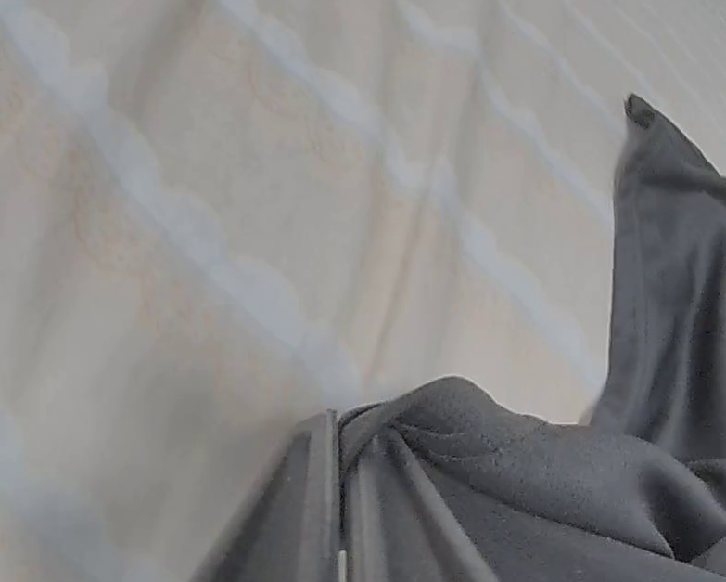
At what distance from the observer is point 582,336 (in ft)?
0.620

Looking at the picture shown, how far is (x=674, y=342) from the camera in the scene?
21.2cm

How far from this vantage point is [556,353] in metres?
0.180

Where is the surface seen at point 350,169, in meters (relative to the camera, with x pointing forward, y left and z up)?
(0.158, 0.004, 0.040)

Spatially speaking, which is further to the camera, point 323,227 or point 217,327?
point 323,227

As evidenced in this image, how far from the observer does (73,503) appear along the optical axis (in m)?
0.102

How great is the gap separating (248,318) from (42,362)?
55mm

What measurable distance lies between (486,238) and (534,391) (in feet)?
0.191

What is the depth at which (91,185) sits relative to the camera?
0.388ft

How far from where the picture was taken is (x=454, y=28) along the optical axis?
208mm

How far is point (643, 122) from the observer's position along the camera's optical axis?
262 millimetres

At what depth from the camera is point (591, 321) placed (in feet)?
0.637

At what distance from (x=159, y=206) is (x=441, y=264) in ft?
0.306

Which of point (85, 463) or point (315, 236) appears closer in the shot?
point (85, 463)

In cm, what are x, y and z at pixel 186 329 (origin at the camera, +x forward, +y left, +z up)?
(12.3, 4.6, -1.1)

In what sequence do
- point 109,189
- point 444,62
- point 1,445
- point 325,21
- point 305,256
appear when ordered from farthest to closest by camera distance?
point 444,62 > point 325,21 > point 305,256 > point 109,189 > point 1,445

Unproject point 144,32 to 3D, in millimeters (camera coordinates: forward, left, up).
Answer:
(134, 73, 82)

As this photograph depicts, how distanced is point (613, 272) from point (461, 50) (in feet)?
0.411

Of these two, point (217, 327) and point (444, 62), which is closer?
point (217, 327)

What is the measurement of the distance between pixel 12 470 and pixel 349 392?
89 mm

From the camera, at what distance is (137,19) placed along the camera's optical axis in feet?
0.438

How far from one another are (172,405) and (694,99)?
0.439 meters

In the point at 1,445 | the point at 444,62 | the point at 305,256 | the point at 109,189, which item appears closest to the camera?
the point at 1,445
